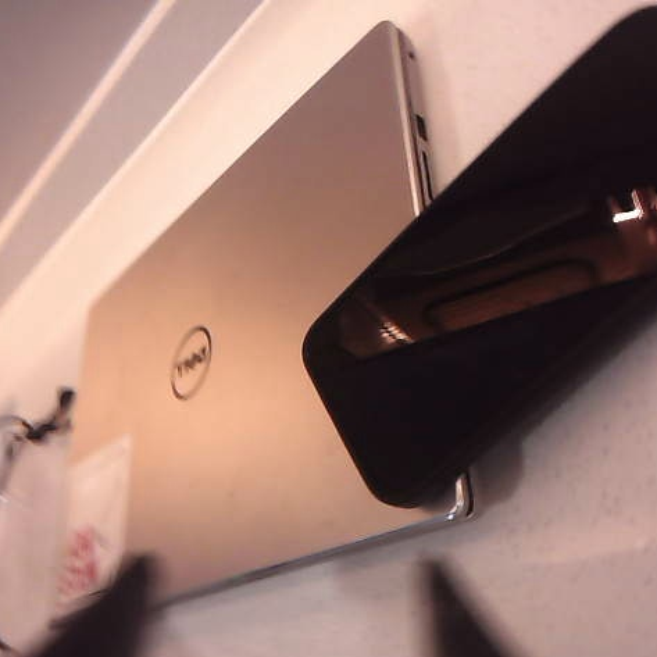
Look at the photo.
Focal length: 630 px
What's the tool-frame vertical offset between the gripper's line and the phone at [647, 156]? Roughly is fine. Around 1 inch up, I think.
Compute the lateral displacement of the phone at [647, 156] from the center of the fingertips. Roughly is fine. It's 4 inches right.
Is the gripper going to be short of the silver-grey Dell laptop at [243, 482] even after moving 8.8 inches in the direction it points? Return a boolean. False
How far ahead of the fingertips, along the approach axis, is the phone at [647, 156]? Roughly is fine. Close to 5 inches.
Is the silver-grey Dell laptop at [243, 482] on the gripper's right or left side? I'm going with left.
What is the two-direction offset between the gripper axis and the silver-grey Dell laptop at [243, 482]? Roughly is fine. It's 2 inches left and 4 inches down in the gripper's frame.
